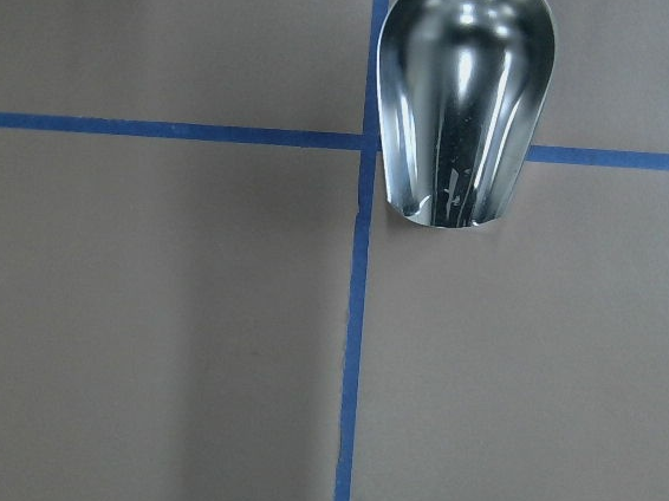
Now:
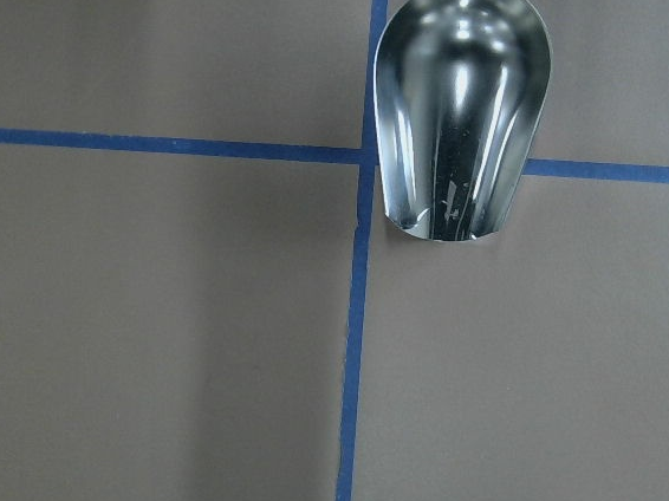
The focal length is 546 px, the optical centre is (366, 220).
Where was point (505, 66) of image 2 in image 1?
[508, 52]
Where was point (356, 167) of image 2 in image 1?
[357, 153]
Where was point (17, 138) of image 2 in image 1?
[10, 122]
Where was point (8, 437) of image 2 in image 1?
[5, 425]
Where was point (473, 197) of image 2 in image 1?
[475, 184]
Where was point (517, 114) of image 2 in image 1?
[520, 99]
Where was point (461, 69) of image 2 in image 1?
[464, 54]
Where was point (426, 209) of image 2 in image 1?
[427, 196]
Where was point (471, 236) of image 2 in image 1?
[472, 223]
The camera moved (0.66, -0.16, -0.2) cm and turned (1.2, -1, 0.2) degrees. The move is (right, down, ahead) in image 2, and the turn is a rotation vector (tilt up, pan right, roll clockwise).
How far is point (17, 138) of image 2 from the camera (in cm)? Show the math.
Match in image 1: (10, 122)
Lens distortion: small
Without the rotation = (10, 122) rotated by (-1.2, 1, -0.2) degrees = (24, 136)
Shift in x = 24 - 17 = 7 px, too small to triangulate
Estimated depth ≈ 36.7 cm
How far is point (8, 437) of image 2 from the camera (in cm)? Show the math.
Match in image 1: (5, 425)
Lens distortion: small
Without the rotation = (5, 425) rotated by (-1.2, 1, -0.2) degrees = (16, 437)
Shift in x = 16 - 8 = 8 px, too small to triangulate
Estimated depth ≈ 36.7 cm
